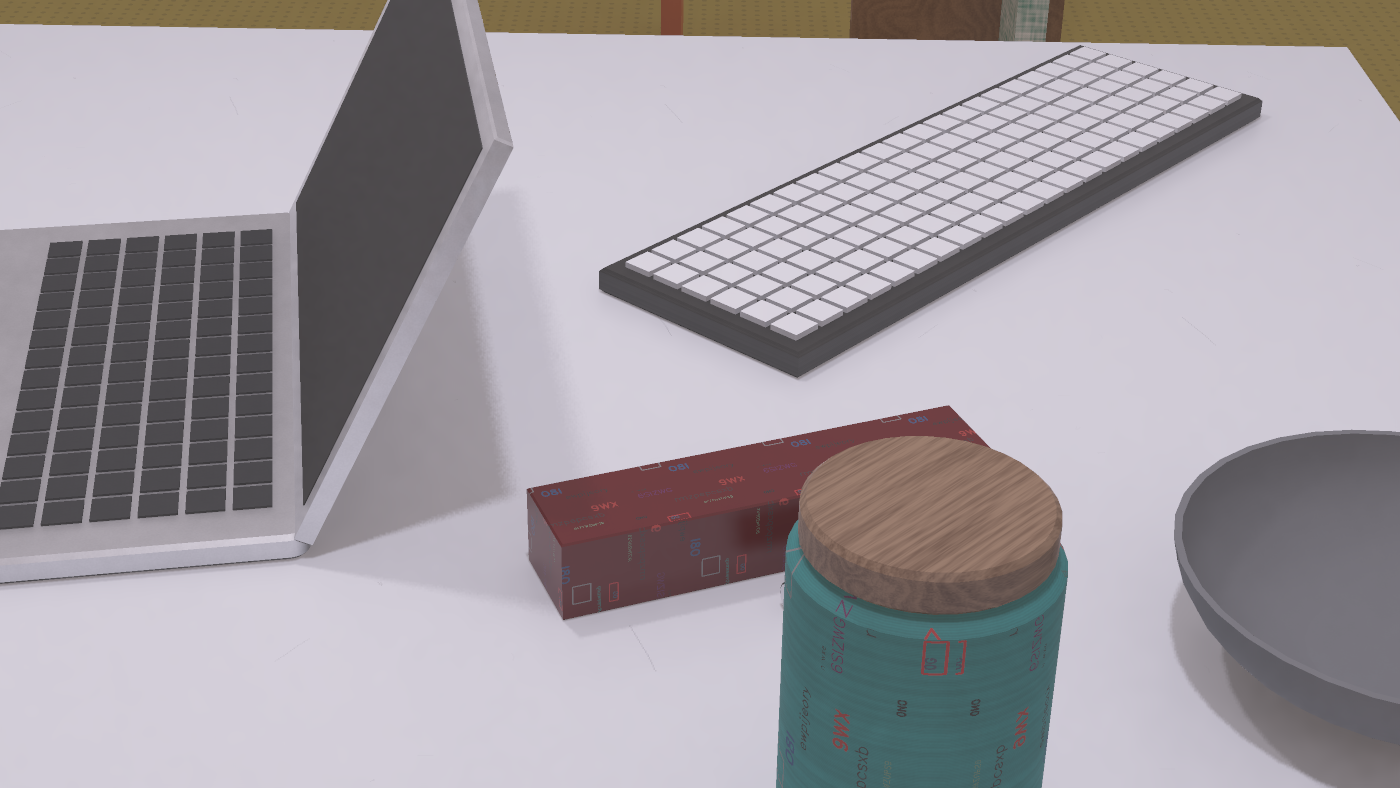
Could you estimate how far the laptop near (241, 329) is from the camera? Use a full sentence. The distance from the camera to the laptop near (241, 329) comes out to 99.2 centimetres.
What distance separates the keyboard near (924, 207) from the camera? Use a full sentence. Relative to the camera, the keyboard near (924, 207) sits at a depth of 111.0 centimetres.
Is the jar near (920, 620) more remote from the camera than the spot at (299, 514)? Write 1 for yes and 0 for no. 0
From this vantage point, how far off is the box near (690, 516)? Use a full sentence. Measured from the camera, the box near (690, 516) is 81.9 centimetres away.
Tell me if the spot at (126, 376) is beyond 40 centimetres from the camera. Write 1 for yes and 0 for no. 1
